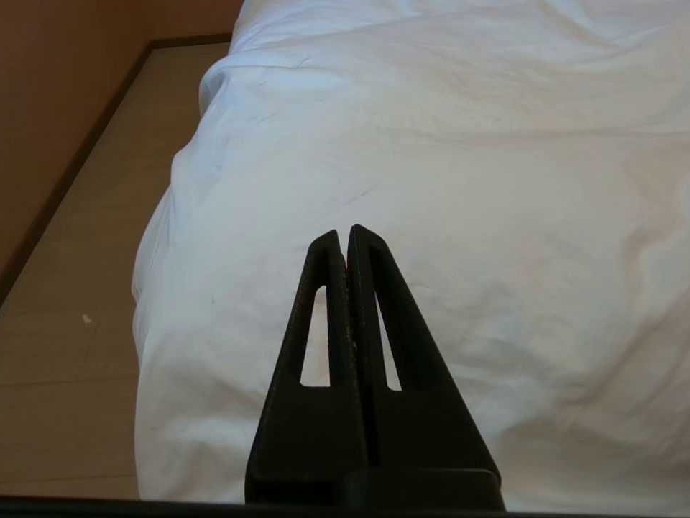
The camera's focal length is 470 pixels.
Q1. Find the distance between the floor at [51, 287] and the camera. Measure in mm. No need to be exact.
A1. 1101 mm

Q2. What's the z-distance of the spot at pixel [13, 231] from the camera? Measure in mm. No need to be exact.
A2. 1170 mm

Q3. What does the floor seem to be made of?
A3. Wood or wood-look laminate

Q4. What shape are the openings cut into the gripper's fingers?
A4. They are long, narrow and roughly triangular, tapering towards the fingertips.

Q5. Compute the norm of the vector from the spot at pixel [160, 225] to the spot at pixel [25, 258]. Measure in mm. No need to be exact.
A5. 973 mm

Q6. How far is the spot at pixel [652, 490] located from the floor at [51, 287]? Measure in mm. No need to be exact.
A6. 1217 mm

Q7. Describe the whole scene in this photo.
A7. A closed black gripper points out over a white, wrinkled bed covering that fills most of the view. To the left is a strip of brown floor running alongside an orange-brown wall with a dark skirting board. A small pale scrap lies on the floor.

